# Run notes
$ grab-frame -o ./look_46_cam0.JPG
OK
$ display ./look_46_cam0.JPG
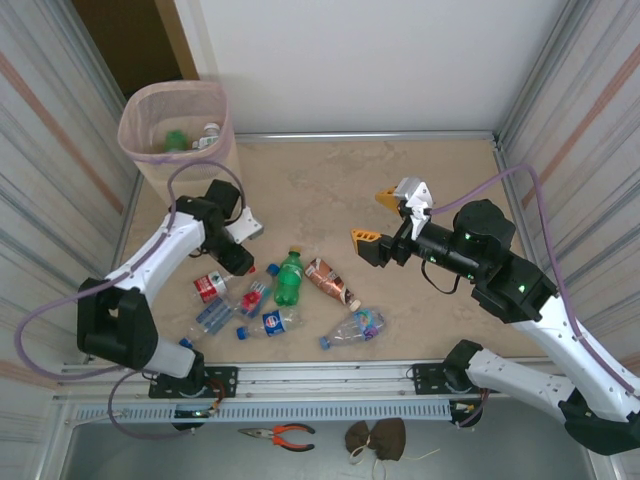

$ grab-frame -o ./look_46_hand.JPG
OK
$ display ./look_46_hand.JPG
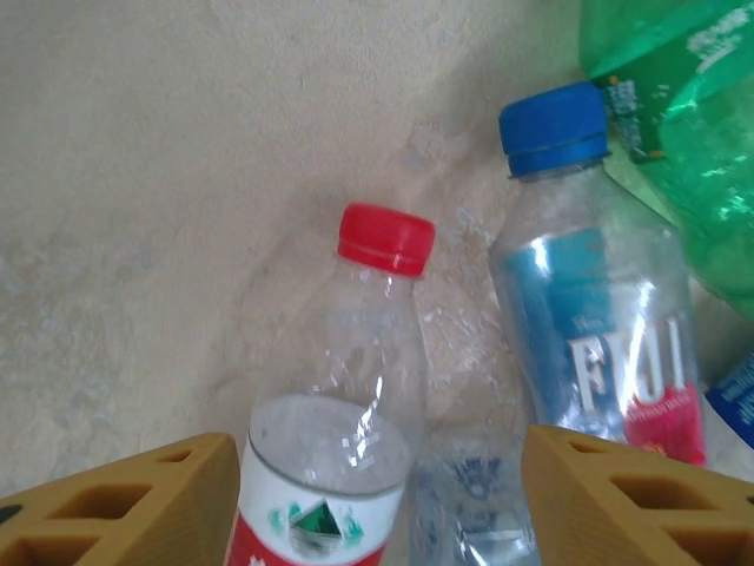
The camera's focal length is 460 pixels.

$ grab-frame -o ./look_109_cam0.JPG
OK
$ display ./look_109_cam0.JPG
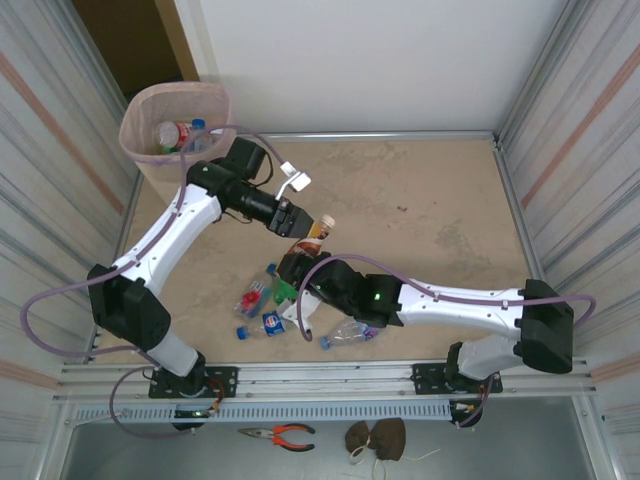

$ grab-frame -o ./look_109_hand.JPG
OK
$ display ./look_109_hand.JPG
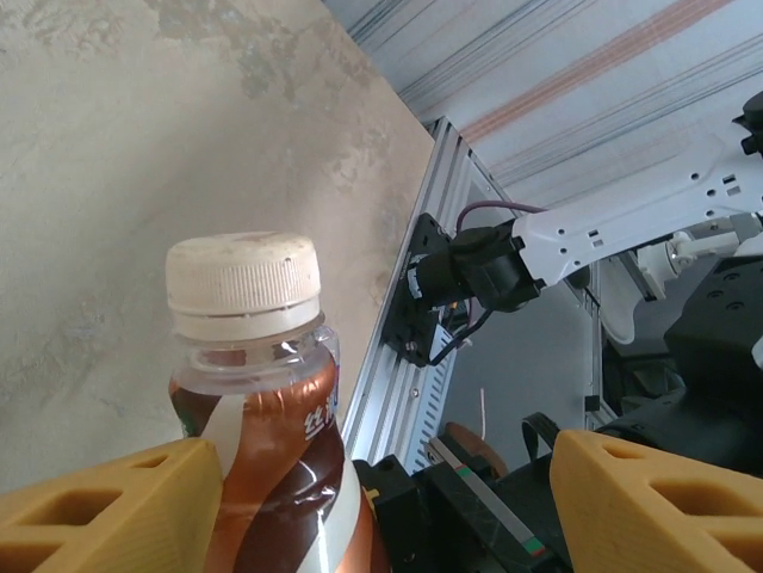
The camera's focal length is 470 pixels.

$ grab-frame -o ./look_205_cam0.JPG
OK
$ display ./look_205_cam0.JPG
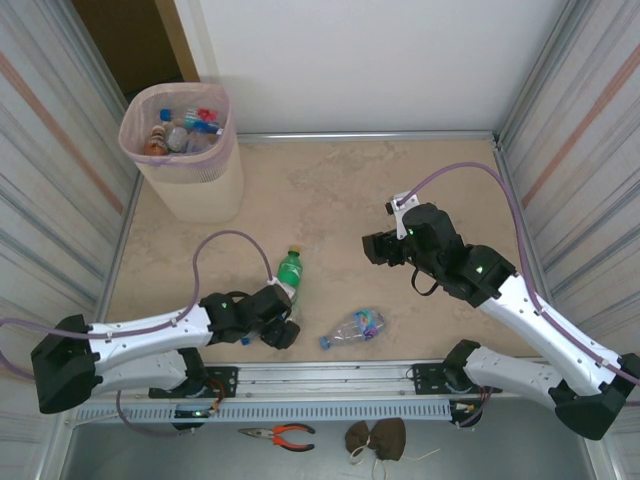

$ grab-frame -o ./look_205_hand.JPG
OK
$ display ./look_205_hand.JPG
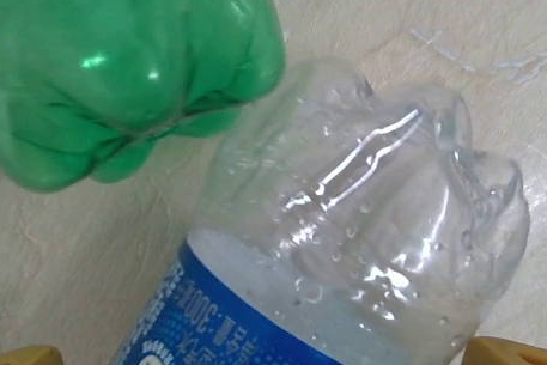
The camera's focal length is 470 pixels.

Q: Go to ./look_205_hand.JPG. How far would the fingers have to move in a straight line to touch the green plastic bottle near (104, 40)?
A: 6.7 cm
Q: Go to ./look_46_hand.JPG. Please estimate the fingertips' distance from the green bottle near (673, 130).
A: 11.8 cm
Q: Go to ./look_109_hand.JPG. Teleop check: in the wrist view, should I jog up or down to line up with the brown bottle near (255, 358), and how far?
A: 1.9 cm up
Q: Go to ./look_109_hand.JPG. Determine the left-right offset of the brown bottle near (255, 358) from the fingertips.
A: 2.5 cm to the left
